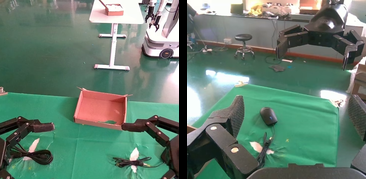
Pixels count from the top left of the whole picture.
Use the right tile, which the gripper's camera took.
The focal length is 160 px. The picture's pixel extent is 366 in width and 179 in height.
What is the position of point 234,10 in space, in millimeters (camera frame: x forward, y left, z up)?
(3277, 833, 1572)

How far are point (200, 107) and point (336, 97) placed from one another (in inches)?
67.72

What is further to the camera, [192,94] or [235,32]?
[235,32]

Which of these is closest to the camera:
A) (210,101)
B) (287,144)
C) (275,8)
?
(287,144)

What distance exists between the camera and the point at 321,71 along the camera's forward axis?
277.7 cm

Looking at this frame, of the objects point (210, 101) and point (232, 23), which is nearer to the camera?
point (210, 101)

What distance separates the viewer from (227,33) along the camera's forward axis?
11.869 ft

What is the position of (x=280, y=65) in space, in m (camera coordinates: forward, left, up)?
(2.963, -0.076, 0.437)

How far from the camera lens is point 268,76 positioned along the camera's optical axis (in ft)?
8.59

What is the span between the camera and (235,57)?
3.24 m

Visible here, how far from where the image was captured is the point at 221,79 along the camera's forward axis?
8.384 feet

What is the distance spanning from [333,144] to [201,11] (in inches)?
152.06

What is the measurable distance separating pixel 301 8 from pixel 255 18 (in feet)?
2.99

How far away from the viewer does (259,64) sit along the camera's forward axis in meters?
2.99

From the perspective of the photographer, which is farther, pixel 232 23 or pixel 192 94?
pixel 232 23

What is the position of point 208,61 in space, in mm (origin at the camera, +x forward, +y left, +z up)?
(3112, 1265, 532)

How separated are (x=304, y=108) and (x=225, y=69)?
7.515 ft

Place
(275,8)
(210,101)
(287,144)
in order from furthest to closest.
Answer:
(275,8)
(210,101)
(287,144)

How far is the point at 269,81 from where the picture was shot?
249.8 centimetres

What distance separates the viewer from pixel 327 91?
226.6cm

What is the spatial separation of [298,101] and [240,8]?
3009 mm

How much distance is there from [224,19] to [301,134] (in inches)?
135.64

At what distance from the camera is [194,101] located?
2093 mm
